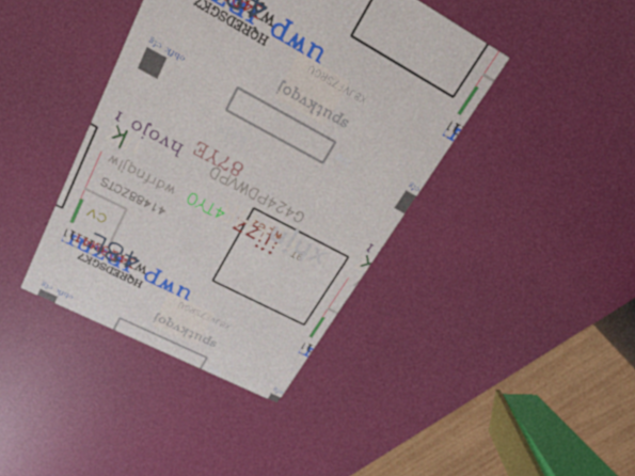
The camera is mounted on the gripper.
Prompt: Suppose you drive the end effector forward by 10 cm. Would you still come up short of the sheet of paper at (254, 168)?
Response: yes

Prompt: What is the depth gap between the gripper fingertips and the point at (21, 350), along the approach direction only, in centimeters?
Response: About 29.2 cm, forward only.

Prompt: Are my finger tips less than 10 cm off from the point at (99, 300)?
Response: no

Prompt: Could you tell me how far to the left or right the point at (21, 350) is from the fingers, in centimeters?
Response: Approximately 19.4 cm left.

